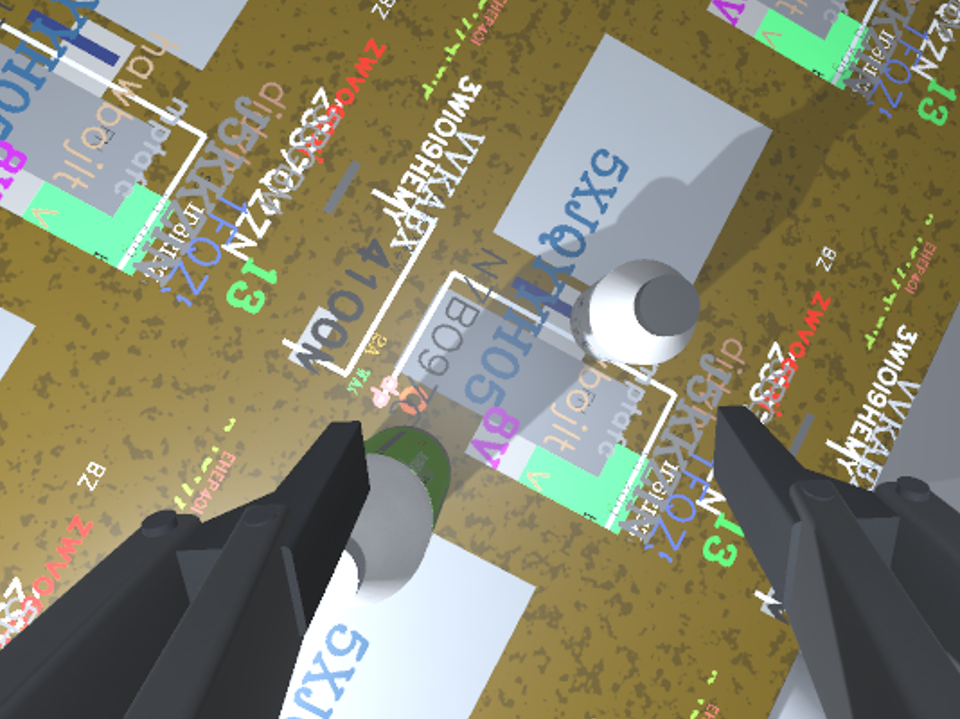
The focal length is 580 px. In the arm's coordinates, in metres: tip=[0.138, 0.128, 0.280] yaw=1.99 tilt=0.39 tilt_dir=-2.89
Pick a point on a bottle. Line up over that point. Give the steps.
Bottle: pixel (628, 311)
Spot straight below the gripper: (511, 380)
Offset right in the image ≈ 0.058 m
Offset up in the image ≈ 0.040 m
Image right, in the arm's axes = (cos(yaw), sin(yaw)) = (cos(1.99), sin(1.99)) = (-0.407, 0.913)
Image up, in the arm's axes = (-sin(yaw), cos(yaw)) = (-0.913, -0.407)
Move = offset right × image right + offset up × image up = 0.058 × (-0.407, 0.913) + 0.040 × (-0.913, -0.407) = (-0.060, 0.037) m
New position = tip + move = (0.138, 0.128) + (-0.060, 0.037) = (0.078, 0.165) m
Distance to move = √((-0.060)² + 0.037²) = 0.070 m
Lined up before moving (within 0.02 m)? 0.070 ≥ 0.02, so no
